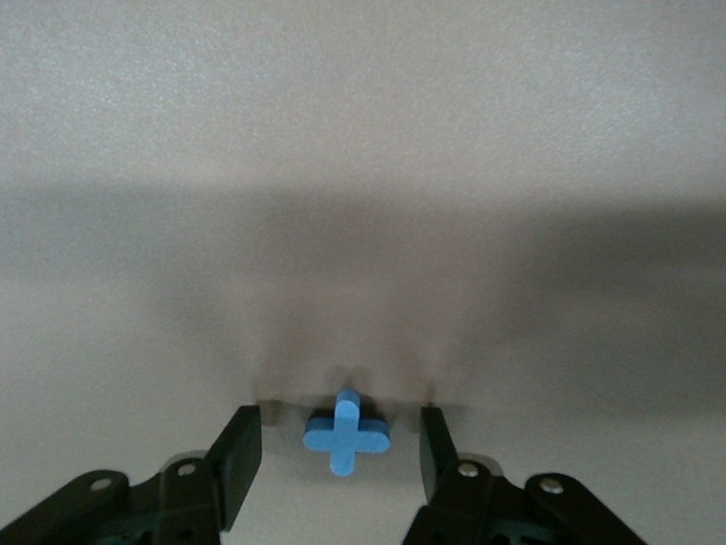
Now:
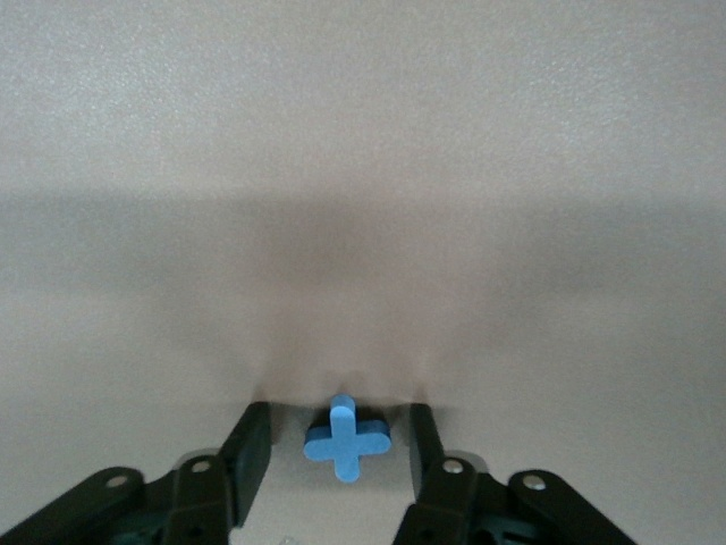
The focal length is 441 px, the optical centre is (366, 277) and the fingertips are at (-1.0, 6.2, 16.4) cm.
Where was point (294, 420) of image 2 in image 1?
[295, 411]
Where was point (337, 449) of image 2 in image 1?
[336, 442]
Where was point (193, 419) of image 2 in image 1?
[191, 413]
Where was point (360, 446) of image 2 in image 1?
[358, 443]
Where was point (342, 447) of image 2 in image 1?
[342, 441]
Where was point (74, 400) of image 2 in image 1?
[71, 394]
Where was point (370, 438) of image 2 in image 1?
[370, 436]
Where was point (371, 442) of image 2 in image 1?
[371, 440]
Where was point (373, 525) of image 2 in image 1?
[365, 517]
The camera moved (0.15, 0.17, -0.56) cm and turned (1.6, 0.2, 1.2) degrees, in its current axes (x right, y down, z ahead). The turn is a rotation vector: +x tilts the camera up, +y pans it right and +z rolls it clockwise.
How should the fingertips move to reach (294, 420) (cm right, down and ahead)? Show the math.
Match in image 1: (295, 411)
Lens distortion: small
With the camera's turn undone = (295, 411) rotated by (-1.6, -0.2, -1.2) degrees = (296, 426)
Disparity in y = 426 - 420 = 6 px, too small to triangulate
Depth by eye ~ 15.4 cm
Right of the camera = (x - centre x) * depth / focal length = (294 - 366) * 15.4 / 441 = -2.5 cm
Down from the camera = (y - centre y) * depth / focal length = (420 - 277) * 15.4 / 441 = 5.0 cm
Offset = (right, down, depth) - fingertips = (-2.5, 5.0, 15.4) - (-1.0, 6.2, 16.4) = (-1.5, -1.2, -1.0) cm
Would closing now pinch that exact spot? maybe
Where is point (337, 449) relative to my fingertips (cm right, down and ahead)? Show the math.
Match in image 1: (336, 442)
Lens distortion: small
With the camera's turn undone = (336, 442) rotated by (-1.6, -0.2, -1.2) degrees = (338, 457)
Disparity in y = 457 - 449 = 8 px, too small to triangulate
Depth by eye ~ 14.6 cm
Right of the camera = (x - centre x) * depth / focal length = (337 - 366) * 14.6 / 441 = -1.0 cm
Down from the camera = (y - centre y) * depth / focal length = (449 - 277) * 14.6 / 441 = 5.7 cm
Offset = (right, down, depth) - fingertips = (-1.0, 5.7, 14.6) - (-1.0, 6.2, 16.4) = (0.0, -0.5, -1.8) cm
Would closing now pinch that exact spot? yes
